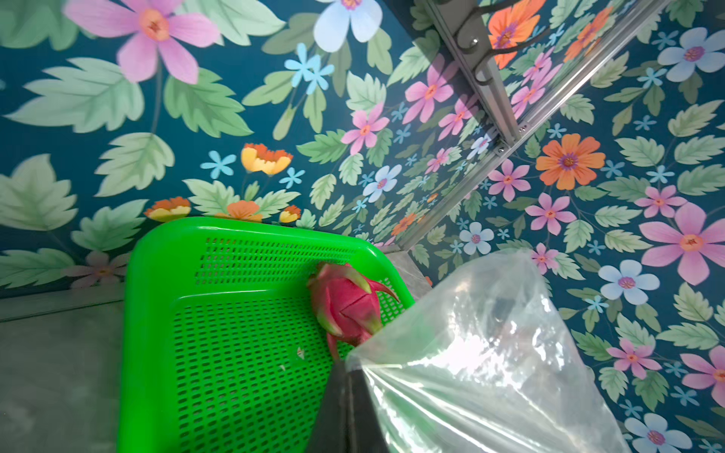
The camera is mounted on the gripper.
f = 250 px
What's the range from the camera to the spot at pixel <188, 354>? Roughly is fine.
0.27 m
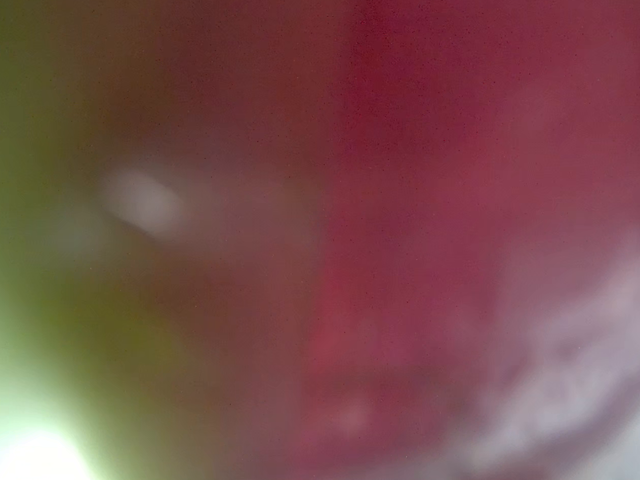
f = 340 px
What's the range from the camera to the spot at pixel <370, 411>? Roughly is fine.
0.08 m
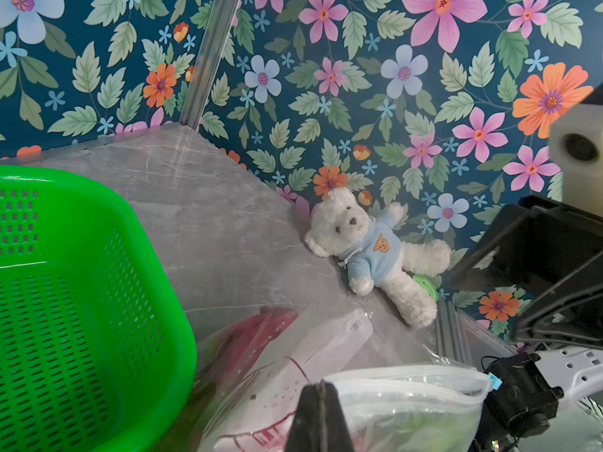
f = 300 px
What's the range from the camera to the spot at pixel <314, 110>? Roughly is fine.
0.67 m
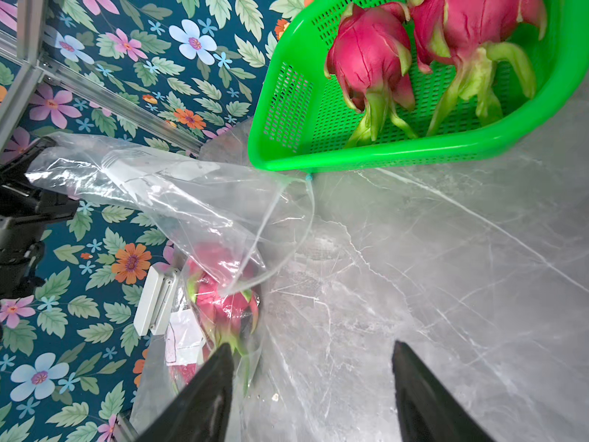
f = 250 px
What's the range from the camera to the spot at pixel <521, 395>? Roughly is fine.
0.19 m
